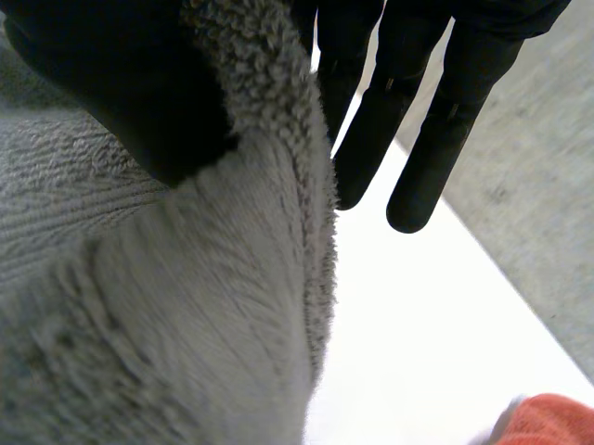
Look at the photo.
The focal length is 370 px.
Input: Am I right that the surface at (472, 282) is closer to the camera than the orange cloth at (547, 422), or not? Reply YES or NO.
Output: NO.
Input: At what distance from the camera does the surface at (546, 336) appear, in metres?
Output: Approximately 0.519 m.
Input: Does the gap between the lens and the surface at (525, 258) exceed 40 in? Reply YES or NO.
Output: NO.
